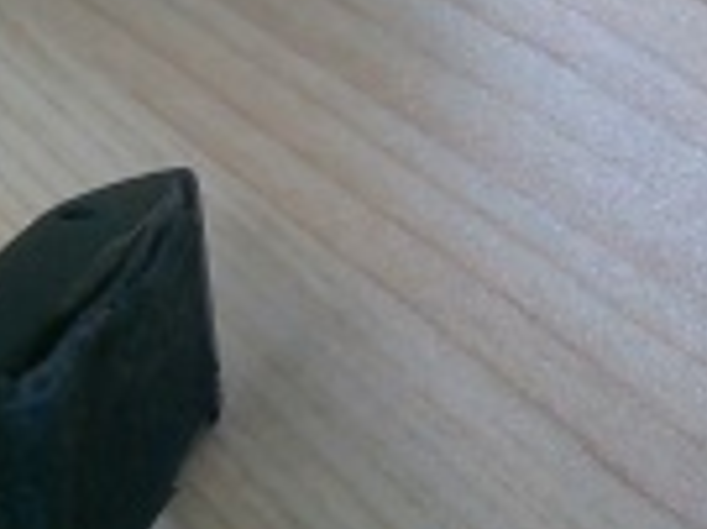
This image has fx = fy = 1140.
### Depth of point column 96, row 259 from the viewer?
0.077 m

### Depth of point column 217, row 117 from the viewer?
0.118 m

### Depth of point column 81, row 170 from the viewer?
0.118 m

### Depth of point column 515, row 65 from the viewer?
0.115 m

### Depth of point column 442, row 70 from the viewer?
0.116 m

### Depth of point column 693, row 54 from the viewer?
0.112 m

